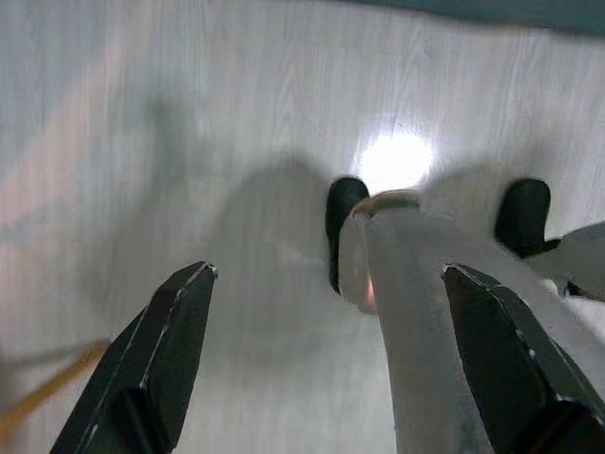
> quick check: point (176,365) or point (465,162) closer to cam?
Point (176,365)
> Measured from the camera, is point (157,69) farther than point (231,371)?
No
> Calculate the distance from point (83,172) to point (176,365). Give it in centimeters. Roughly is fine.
Around 63 centimetres
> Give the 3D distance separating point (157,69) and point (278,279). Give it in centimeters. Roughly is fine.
Around 37 centimetres
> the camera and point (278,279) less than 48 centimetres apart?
No
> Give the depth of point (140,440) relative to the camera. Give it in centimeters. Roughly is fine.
Around 7 centimetres
